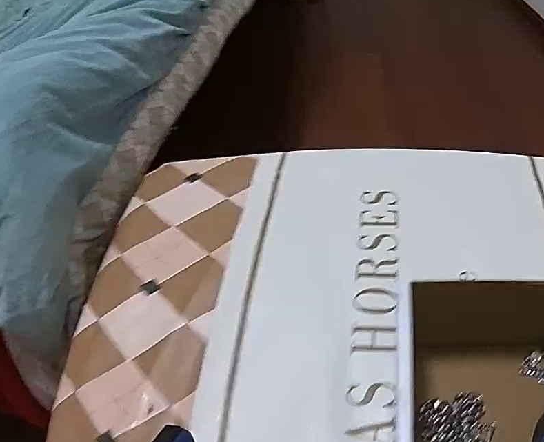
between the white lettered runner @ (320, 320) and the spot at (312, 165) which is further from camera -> The spot at (312, 165).
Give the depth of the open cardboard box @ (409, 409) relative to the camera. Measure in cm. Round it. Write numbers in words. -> Fifteen centimetres.
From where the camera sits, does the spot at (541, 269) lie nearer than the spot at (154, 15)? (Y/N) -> Y.
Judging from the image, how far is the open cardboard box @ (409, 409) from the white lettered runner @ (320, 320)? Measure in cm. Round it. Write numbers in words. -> Twelve centimetres.
